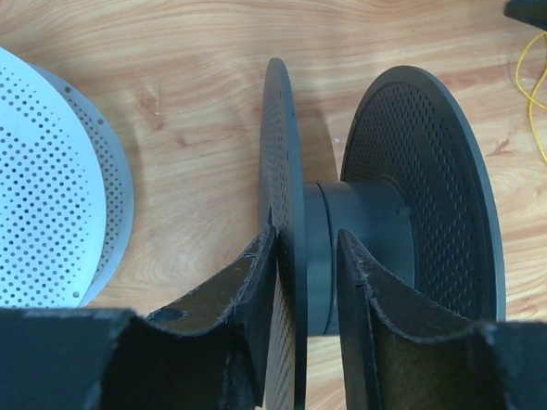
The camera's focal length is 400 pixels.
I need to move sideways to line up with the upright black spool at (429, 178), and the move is 2.0 inches to the right.
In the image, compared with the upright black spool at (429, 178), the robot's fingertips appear lower.
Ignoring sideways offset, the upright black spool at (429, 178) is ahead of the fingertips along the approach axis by 1.1 inches.
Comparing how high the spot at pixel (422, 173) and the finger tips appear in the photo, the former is higher.
